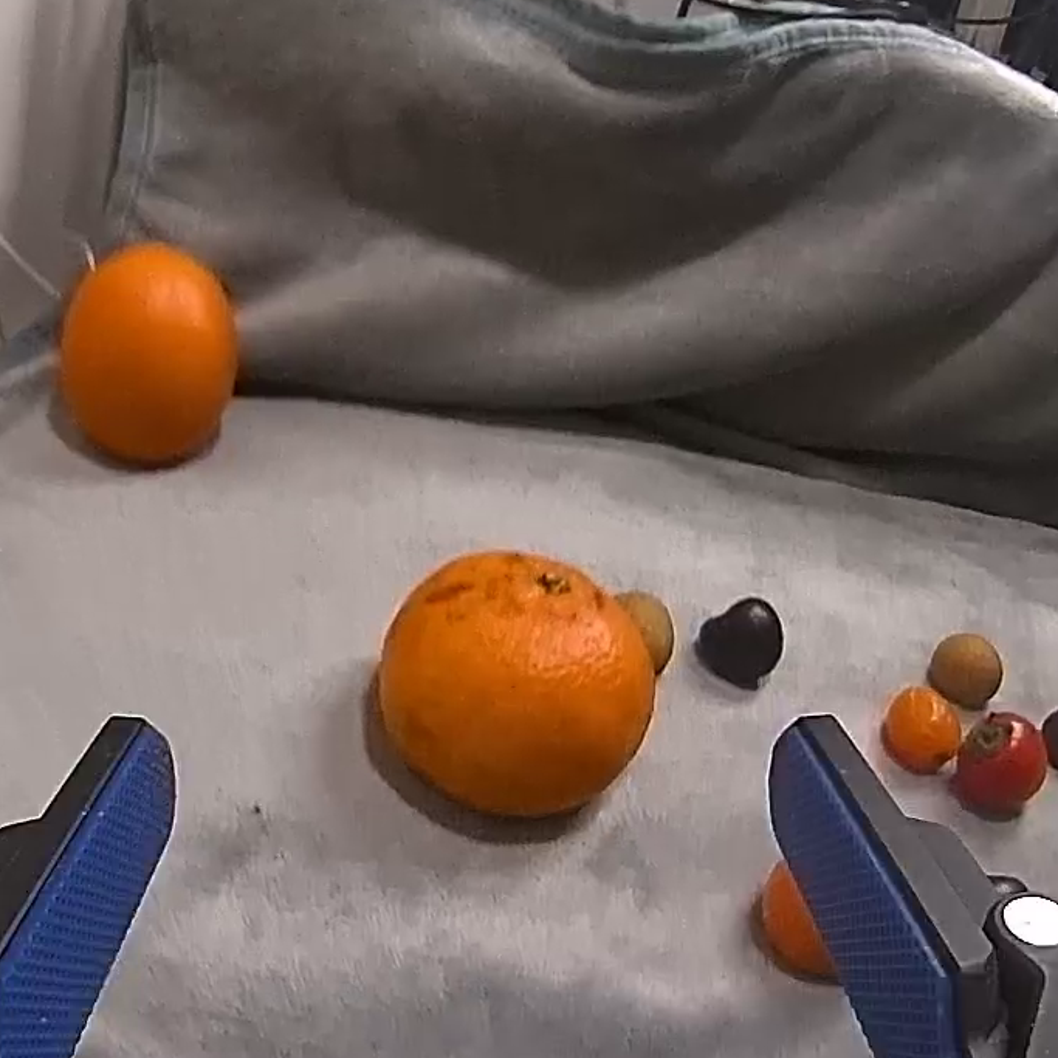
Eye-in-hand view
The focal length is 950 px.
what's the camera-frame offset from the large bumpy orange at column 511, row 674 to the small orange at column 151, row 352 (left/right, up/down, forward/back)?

left: 115 millimeters; up: 87 millimeters; forward: 81 millimeters

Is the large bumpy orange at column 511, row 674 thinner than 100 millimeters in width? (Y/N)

Y

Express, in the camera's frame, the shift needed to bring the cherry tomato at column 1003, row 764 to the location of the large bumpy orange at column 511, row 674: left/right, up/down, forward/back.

left: 156 millimeters; up: 44 millimeters; back: 35 millimeters

